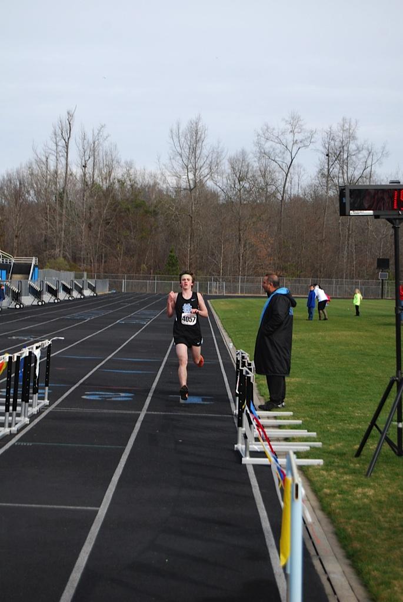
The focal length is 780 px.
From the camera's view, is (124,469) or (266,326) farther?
(266,326)

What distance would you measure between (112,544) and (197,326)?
252 inches

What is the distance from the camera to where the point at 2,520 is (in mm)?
6098

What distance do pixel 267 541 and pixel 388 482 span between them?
2.16m

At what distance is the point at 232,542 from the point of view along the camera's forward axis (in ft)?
18.7

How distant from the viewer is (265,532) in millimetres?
5961

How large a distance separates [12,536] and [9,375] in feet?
11.7

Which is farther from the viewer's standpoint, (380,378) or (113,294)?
(113,294)

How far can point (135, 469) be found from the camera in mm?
7797

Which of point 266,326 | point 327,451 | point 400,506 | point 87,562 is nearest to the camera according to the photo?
point 87,562

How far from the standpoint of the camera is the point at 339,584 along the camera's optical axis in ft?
16.2

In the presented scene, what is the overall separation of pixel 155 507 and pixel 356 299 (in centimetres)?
3492

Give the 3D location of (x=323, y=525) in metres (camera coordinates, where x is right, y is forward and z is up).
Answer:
(0.97, 6.20, -1.79)

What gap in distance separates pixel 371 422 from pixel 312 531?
2.40 m

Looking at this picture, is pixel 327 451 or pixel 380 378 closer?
pixel 327 451

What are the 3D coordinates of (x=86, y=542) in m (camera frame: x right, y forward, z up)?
(-0.83, 5.61, -1.75)

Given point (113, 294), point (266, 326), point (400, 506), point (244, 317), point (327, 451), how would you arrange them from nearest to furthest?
point (400, 506) → point (327, 451) → point (266, 326) → point (244, 317) → point (113, 294)

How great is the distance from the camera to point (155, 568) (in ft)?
16.9

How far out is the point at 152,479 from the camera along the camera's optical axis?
743 cm

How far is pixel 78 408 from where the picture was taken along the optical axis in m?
11.2

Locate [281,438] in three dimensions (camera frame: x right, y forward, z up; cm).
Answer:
(97, 939, -166)

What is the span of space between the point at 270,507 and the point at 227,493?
528mm

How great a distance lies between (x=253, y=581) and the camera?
496 cm
